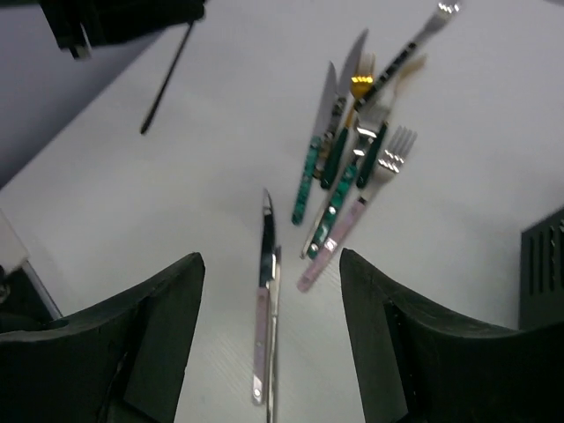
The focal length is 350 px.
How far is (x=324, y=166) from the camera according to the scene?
0.413 metres

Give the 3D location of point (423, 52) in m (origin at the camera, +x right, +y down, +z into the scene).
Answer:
(0.178, -0.206, 0.440)

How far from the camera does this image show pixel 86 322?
0.075 m

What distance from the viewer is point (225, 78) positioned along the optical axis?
509 millimetres

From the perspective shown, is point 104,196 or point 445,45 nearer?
point 445,45

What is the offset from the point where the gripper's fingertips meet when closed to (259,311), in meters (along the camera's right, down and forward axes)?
(-0.021, 0.085, 0.223)

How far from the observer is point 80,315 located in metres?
0.083

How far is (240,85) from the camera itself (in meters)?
0.497

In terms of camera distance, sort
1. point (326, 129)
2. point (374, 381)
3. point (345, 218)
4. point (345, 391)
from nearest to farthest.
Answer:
1. point (374, 381)
2. point (345, 391)
3. point (345, 218)
4. point (326, 129)

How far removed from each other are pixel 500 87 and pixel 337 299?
30.8 cm

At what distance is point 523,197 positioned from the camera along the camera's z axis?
35.0cm

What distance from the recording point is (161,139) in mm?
498

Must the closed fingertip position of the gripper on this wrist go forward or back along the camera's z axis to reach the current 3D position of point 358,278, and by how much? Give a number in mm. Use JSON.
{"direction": "back", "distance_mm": 34}

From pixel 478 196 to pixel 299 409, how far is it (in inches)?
11.07

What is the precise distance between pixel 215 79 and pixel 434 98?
304 millimetres

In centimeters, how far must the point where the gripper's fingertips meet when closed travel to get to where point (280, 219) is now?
26.0

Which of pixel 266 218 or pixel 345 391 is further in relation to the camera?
pixel 266 218

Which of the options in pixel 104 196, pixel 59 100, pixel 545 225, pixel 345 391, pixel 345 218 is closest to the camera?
pixel 545 225

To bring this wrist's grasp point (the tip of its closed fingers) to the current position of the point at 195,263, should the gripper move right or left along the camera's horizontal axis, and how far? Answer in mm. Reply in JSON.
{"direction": "left", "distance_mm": 29}

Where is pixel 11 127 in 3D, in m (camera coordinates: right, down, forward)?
(-0.419, -0.133, 0.530)

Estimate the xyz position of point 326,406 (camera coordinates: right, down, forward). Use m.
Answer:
(0.041, 0.183, 0.328)

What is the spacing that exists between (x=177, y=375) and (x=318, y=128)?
0.369 metres

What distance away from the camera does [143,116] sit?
0.524 metres

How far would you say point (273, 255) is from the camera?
15.44 inches

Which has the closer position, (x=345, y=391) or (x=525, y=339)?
(x=525, y=339)

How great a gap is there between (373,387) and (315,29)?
20.11 inches

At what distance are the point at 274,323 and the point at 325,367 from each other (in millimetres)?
67
